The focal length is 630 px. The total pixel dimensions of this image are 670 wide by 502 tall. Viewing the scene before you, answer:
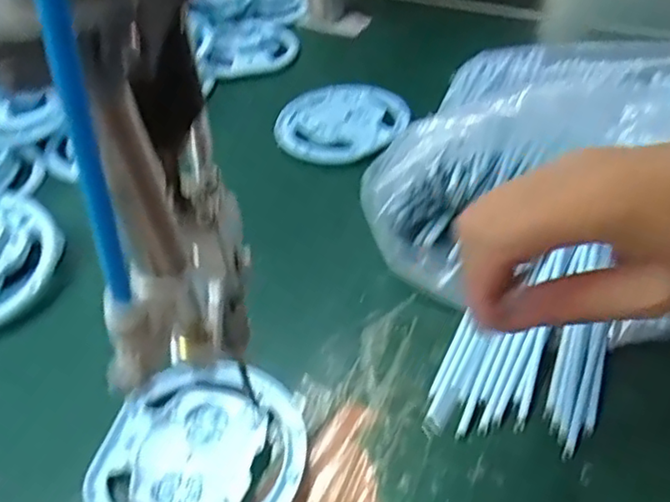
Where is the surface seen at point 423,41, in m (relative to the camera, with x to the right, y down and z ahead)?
(0.106, -0.251, 0.767)

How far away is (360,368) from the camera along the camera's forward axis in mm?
356

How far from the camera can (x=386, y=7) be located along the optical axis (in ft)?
2.436

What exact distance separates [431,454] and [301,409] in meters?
0.069

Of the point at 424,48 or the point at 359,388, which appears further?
the point at 424,48

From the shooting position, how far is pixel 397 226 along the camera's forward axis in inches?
15.70

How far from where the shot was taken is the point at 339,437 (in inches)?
12.66

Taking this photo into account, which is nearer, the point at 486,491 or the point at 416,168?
the point at 486,491

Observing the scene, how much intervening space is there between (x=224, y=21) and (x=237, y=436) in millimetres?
434

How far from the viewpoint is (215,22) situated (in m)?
0.604

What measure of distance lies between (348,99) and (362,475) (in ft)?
1.107

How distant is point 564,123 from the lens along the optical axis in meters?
0.364

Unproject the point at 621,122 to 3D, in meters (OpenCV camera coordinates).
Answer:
(0.159, -0.071, 0.356)

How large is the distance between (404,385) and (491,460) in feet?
0.196

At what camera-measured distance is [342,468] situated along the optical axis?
12.19 inches

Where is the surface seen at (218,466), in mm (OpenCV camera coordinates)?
(-57, 105, 307)

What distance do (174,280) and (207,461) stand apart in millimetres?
190

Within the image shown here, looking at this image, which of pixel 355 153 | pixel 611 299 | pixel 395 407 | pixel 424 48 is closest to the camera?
pixel 611 299

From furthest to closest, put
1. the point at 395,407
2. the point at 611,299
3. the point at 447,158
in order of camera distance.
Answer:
1. the point at 447,158
2. the point at 395,407
3. the point at 611,299

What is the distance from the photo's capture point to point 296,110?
53.6 cm

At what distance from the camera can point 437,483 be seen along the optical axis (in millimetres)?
299

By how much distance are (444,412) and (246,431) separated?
0.332ft

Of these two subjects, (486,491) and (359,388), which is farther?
(359,388)
